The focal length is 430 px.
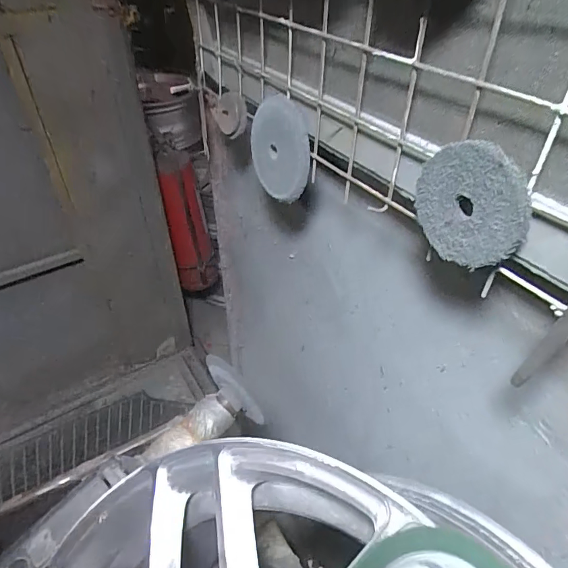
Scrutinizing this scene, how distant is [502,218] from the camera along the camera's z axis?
0.909ft

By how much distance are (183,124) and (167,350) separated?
927 mm

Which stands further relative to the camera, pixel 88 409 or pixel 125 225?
pixel 88 409

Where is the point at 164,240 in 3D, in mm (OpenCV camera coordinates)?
(-354, -129, 1289)

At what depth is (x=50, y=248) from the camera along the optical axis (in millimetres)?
1189

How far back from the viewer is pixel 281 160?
48.2cm

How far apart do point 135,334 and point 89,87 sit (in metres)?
0.770

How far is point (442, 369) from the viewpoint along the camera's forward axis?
466 millimetres

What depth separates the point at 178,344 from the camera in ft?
5.031

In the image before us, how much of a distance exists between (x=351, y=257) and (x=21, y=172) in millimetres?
886

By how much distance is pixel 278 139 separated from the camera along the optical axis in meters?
0.475

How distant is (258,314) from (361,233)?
0.405 metres

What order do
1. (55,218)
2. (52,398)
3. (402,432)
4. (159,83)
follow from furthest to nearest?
(159,83) → (52,398) → (55,218) → (402,432)

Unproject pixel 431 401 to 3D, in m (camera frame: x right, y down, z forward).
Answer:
(0.172, 0.137, 0.505)

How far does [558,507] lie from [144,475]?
37.8 cm

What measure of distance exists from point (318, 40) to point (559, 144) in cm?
23.3

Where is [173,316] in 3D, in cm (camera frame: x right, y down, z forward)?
(-37.4, 10.8, 145.8)

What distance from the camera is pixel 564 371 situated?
0.346 m

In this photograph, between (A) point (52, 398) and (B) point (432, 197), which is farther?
(A) point (52, 398)

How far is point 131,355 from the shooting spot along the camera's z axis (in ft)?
4.880

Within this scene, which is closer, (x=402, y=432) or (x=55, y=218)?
(x=402, y=432)

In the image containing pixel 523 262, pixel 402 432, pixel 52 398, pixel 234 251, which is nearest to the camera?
pixel 523 262

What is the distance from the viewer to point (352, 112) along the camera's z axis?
0.385m
